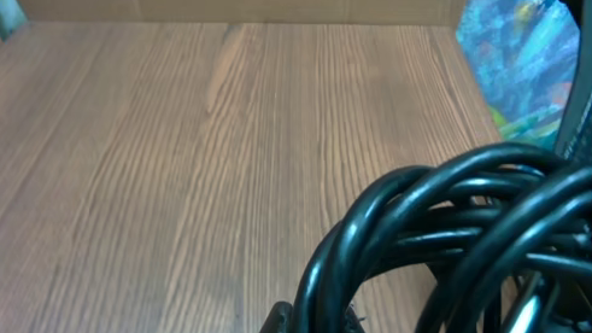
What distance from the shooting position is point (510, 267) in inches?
3.00

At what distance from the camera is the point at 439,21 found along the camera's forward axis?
29.07 inches

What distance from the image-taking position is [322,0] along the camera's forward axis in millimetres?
717

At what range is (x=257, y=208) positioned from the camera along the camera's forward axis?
1.540 feet

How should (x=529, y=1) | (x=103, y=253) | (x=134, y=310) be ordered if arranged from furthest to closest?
1. (x=529, y=1)
2. (x=103, y=253)
3. (x=134, y=310)

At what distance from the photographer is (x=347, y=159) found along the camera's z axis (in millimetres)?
519

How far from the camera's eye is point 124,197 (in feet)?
1.591

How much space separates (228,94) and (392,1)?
351 millimetres

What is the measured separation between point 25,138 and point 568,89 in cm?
104.7

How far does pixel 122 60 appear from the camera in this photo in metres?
0.675

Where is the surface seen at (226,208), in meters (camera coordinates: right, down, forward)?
(-0.082, 0.050, 0.471)

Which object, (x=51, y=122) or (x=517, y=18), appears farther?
(x=517, y=18)

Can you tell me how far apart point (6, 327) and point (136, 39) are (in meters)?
0.506

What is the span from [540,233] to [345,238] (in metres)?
0.039

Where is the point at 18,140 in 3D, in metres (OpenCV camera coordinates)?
(-0.373, -0.034, 0.553)

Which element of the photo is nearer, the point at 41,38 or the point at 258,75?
the point at 258,75

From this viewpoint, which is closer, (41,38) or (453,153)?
(453,153)

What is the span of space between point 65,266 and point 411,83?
1.742ft

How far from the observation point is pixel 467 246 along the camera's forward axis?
3.43 inches

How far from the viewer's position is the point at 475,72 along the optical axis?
0.836m

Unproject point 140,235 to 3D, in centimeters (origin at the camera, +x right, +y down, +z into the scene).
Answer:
(-17.4, 7.8, 44.7)

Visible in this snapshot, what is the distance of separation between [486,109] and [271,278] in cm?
41.4

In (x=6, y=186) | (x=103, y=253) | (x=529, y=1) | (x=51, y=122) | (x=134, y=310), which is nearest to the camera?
(x=134, y=310)
